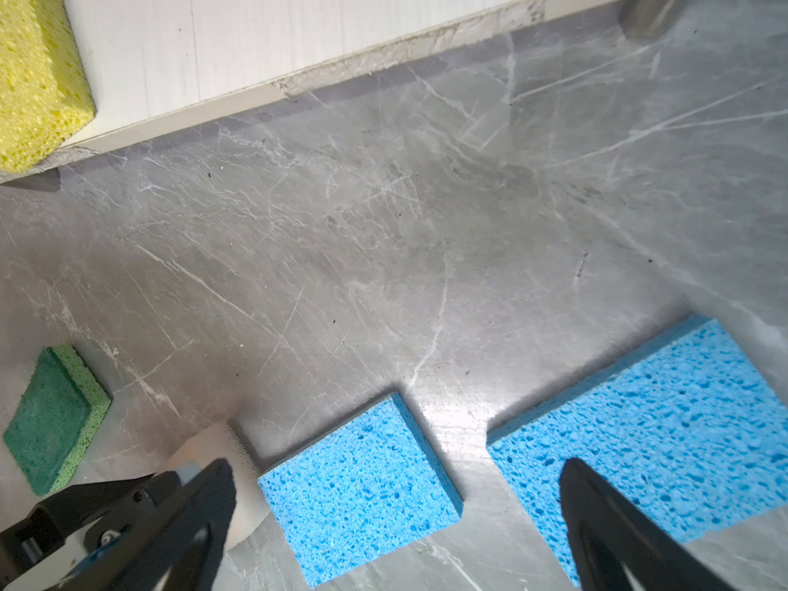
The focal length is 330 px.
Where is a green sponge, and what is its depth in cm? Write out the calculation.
Position in the image: (56, 420)
Edges: (27, 481), (84, 360)
Apparent size = √((84 - 27)² + (481 - 360)²) = 134 px
Real size ≈ 12.2 cm
Distance from the camera = focal length × real size / apparent size = 330 × 12.2 / 134 = 30.0 cm
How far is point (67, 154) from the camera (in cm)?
21.0
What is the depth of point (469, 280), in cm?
19.5
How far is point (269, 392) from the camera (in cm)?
24.2
